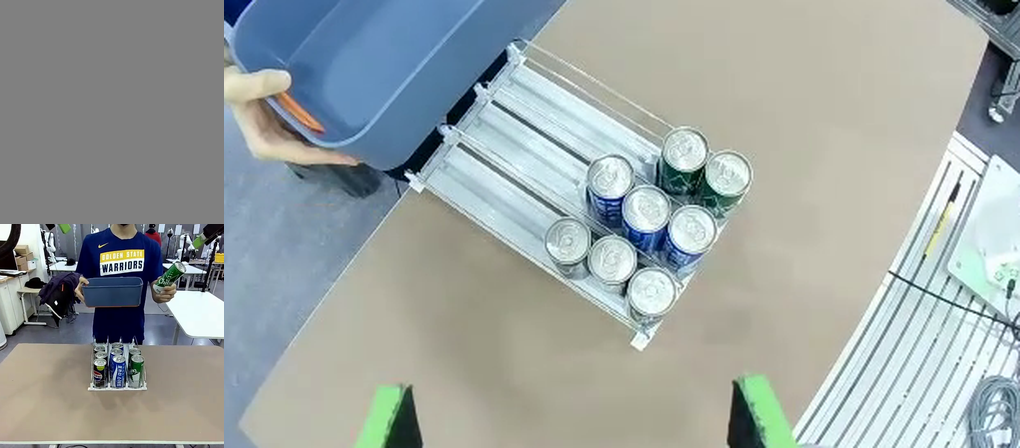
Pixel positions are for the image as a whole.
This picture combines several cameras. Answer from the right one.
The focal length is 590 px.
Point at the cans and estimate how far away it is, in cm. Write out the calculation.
Location: (646, 228)
Edge pixels: (622, 219), (668, 219)
Apparent size = 668 - 622 = 46 px
Actual size ≈ 4.8 cm
Distance from the camera = focal length · actual size / apparent size = 590 · 4.8 / 46 = 61.6 cm
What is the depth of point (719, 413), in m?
0.684
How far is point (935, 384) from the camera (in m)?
0.786
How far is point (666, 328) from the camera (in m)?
0.716
